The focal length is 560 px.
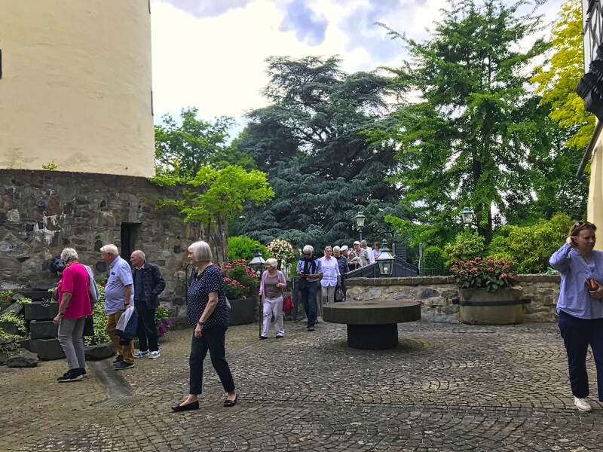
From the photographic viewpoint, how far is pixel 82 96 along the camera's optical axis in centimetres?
1379

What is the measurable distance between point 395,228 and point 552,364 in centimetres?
1904

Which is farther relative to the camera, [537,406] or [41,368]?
[41,368]

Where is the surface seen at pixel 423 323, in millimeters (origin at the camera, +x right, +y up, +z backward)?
(2592, -2078, -11899)

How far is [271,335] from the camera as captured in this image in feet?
35.3

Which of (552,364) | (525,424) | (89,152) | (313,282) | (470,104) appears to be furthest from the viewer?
(470,104)

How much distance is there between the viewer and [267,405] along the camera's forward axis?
18.8 ft

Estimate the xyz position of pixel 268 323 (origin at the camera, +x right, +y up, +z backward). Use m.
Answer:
(-0.60, -1.80, -10.32)

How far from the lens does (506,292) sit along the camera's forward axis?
36.7 ft

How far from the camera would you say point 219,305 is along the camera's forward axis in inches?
224

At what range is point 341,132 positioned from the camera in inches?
1209

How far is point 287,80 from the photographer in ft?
110

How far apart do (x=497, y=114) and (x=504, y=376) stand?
1582 cm

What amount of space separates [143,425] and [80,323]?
2.75 meters

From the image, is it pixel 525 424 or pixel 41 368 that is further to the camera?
pixel 41 368

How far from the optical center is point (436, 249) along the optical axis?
20487mm

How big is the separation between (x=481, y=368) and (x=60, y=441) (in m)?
4.98

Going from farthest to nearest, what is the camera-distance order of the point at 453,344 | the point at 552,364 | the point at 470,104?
the point at 470,104, the point at 453,344, the point at 552,364

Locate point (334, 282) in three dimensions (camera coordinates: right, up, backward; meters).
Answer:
(0.76, -1.31, -12.87)

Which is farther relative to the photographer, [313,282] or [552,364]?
[313,282]

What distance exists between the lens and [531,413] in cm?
514

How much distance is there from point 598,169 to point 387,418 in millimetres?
9328

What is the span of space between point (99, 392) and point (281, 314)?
432 centimetres
